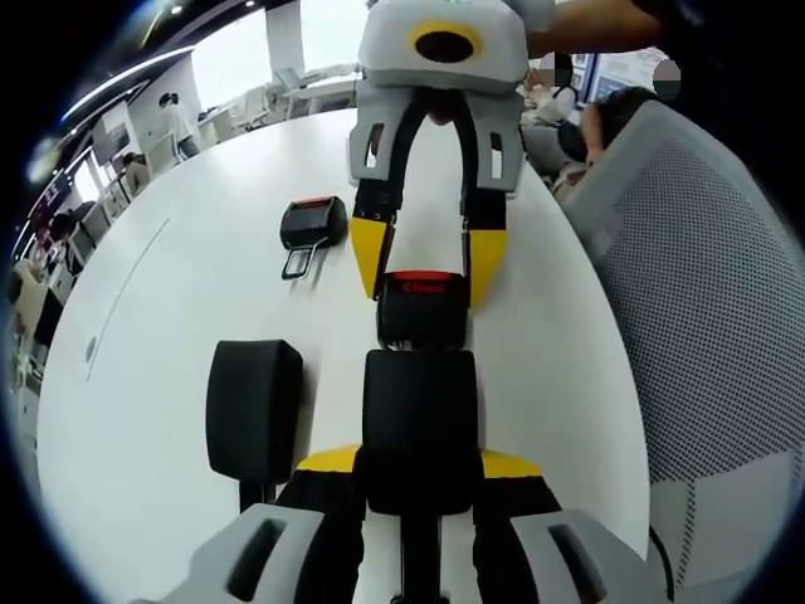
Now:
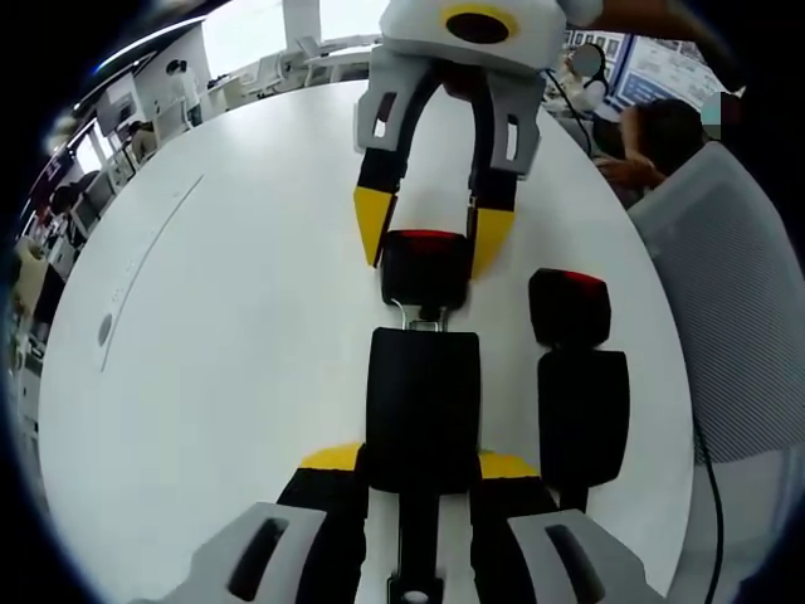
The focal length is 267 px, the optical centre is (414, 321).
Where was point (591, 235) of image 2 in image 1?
hidden
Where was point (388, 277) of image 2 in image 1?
moved
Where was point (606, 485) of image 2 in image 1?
hidden
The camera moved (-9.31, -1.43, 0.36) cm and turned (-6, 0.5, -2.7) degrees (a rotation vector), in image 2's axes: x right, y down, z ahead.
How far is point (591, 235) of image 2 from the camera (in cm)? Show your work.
Same point in image 1: hidden, so can't triangulate
Depth: about 20.2 cm
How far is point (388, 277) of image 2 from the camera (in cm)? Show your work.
Same point in image 1: it moved, so can't triangulate
Depth: about 15.2 cm
